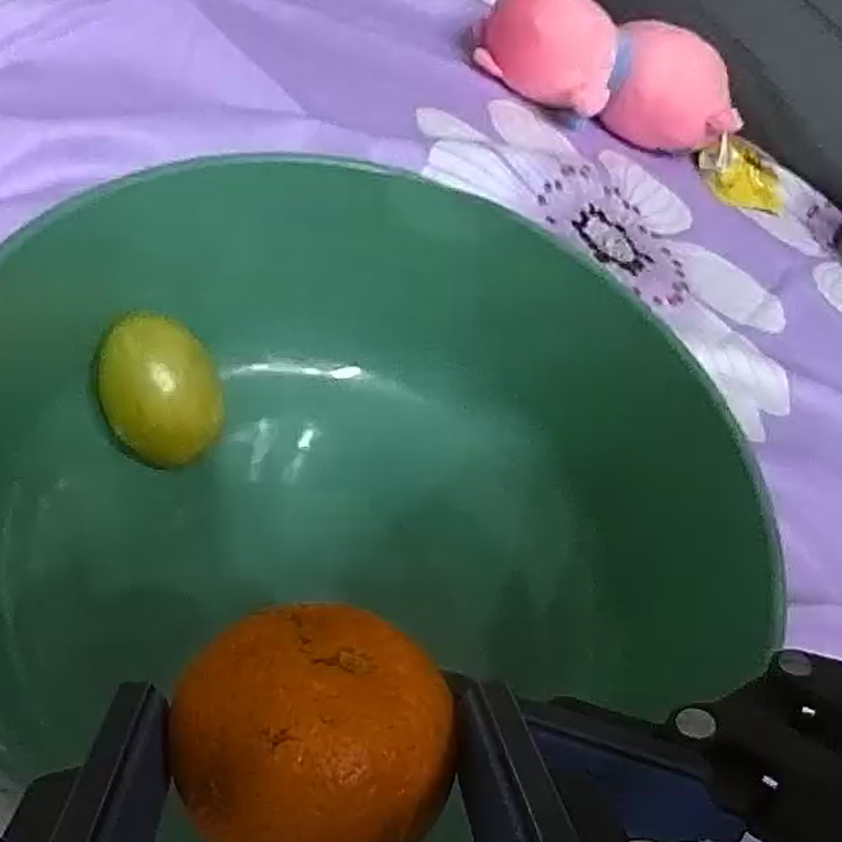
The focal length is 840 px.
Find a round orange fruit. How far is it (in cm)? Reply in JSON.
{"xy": [313, 738], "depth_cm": 10.1}
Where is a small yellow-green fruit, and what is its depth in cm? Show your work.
Pixel: (161, 390)
Edges: (136, 313), (182, 467)
Size in pixels = √((182 - 136)² + (467 - 313)²) = 161 px
True size ≈ 4.5 cm
Distance from the camera = focal length · true size / size in pixels = 840 · 4.5 / 161 = 23.5 cm
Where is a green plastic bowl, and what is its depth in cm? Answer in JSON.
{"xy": [597, 318], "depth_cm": 22.9}
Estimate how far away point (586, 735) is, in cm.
11.9
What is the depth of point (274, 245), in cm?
23.7
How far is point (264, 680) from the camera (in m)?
0.107
